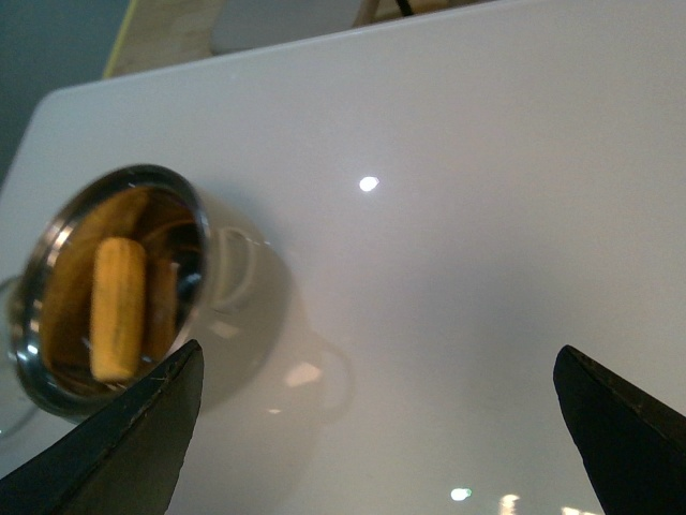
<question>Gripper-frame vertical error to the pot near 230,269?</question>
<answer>down by 11.7 cm</answer>
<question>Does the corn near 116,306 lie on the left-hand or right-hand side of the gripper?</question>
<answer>left</answer>
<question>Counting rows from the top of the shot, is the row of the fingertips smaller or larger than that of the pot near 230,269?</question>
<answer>larger</answer>
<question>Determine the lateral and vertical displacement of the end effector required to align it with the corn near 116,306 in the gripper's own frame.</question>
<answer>left by 23.8 cm; down by 18.2 cm</answer>
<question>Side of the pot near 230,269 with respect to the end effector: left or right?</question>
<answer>left</answer>
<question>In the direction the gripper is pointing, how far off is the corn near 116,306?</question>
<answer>27.1 cm</answer>
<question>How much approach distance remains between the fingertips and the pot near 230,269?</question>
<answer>23.4 cm</answer>
